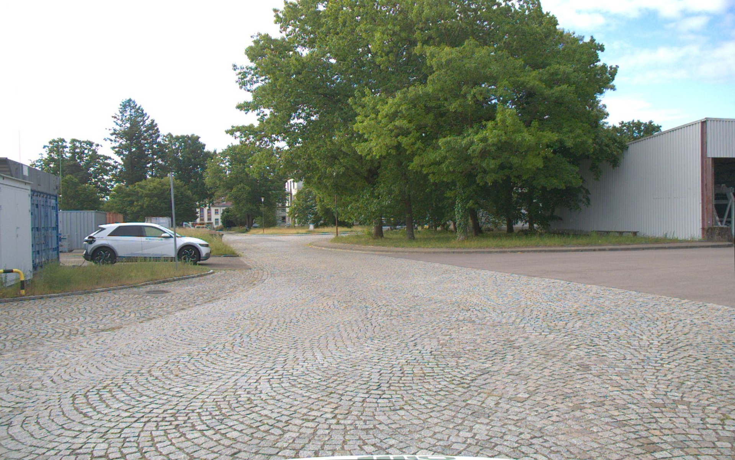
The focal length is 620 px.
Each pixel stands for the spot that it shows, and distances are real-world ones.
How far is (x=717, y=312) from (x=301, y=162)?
104 ft

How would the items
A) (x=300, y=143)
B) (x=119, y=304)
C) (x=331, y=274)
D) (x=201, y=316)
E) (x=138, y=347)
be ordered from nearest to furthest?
(x=138, y=347), (x=201, y=316), (x=119, y=304), (x=331, y=274), (x=300, y=143)

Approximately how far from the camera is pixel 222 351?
24.3 feet

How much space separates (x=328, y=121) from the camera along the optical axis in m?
34.9

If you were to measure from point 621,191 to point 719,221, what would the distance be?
555 centimetres

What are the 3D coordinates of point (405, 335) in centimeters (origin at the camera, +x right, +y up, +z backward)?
(41, -134, -796)

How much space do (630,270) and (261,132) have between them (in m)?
29.0

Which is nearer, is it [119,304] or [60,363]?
[60,363]

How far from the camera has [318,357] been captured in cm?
688

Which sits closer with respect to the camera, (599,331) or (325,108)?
(599,331)

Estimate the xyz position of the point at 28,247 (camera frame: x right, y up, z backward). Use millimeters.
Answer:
(-9256, -542, -16560)

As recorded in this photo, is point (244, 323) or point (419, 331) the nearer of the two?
point (419, 331)

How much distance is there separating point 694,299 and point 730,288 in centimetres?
220

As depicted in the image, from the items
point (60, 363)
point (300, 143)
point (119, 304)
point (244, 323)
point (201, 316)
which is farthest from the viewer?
point (300, 143)

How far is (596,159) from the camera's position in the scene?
3394cm

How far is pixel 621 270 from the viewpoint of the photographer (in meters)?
16.2

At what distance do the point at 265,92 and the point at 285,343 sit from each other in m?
30.5

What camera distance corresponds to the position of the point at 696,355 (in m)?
6.62

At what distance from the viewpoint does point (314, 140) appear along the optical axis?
36444 mm

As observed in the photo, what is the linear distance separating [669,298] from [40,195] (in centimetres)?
1934

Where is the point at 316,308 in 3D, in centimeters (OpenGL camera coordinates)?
(-100, -137, -1087)

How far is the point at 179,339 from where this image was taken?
8511 mm

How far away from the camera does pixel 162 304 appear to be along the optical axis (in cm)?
1321
